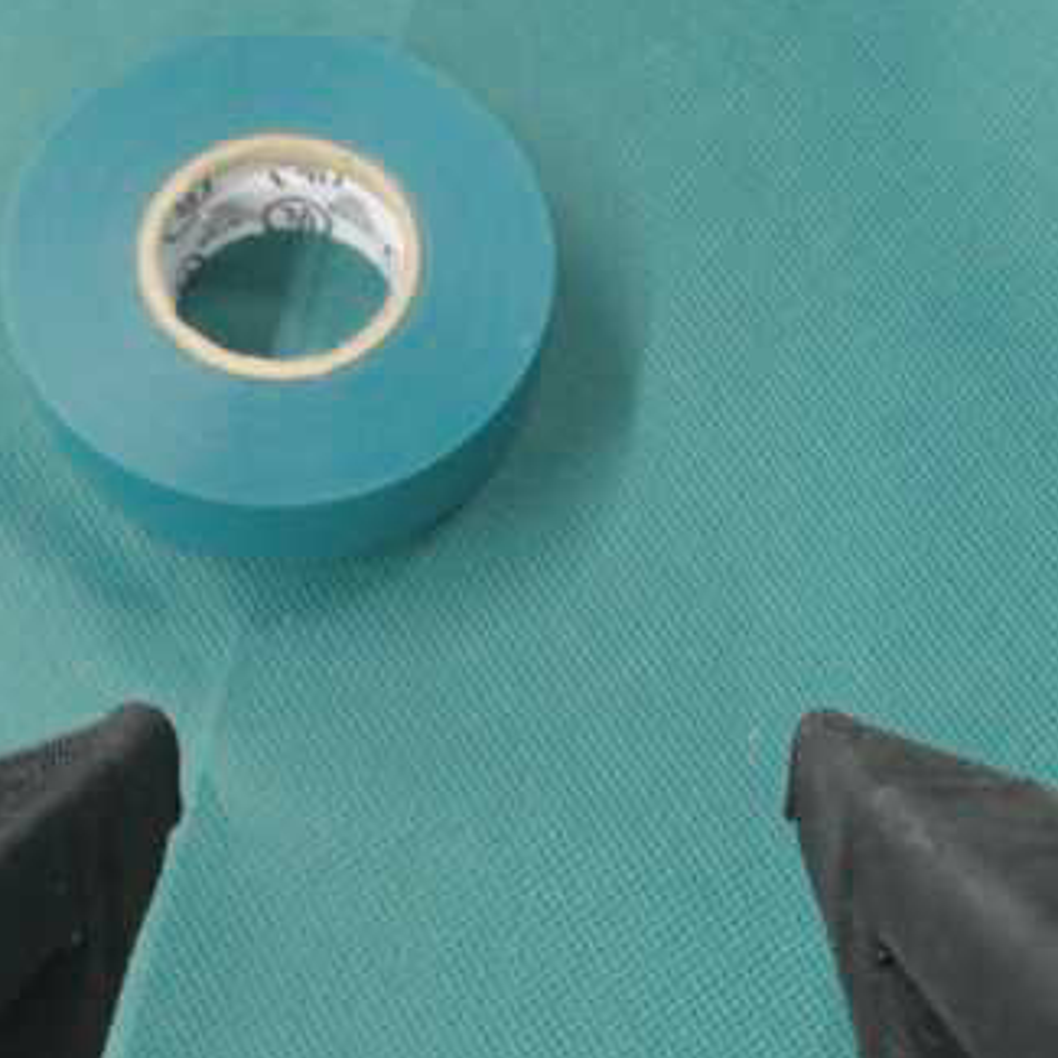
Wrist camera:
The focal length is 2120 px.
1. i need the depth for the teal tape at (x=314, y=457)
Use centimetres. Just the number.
26.6
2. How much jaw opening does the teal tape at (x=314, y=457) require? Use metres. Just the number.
0.070
